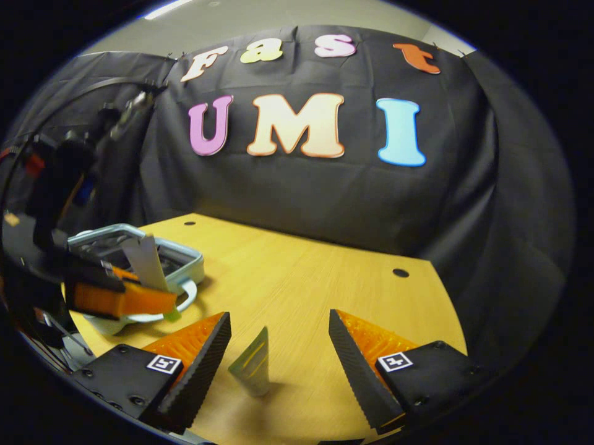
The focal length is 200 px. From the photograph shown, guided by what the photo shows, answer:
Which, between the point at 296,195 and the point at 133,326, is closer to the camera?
the point at 133,326

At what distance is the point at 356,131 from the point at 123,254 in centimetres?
86.0

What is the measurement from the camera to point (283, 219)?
0.787 metres

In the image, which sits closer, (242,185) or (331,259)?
(331,259)

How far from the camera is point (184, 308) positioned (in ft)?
0.871

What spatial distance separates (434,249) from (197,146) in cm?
116.4

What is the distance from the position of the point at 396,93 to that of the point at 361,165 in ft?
1.302

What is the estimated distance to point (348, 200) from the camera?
0.698 meters

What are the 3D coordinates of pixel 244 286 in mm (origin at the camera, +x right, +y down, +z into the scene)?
(-123, 173, 438)

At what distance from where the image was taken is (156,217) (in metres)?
0.972

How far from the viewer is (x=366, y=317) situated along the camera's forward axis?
358mm

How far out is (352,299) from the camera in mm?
423

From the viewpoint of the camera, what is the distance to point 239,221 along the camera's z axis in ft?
2.788

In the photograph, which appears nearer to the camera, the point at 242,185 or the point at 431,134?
the point at 431,134

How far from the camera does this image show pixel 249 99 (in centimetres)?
67.0

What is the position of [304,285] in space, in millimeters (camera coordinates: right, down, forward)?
(19, 177, 467)

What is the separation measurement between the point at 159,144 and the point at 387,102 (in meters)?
1.162
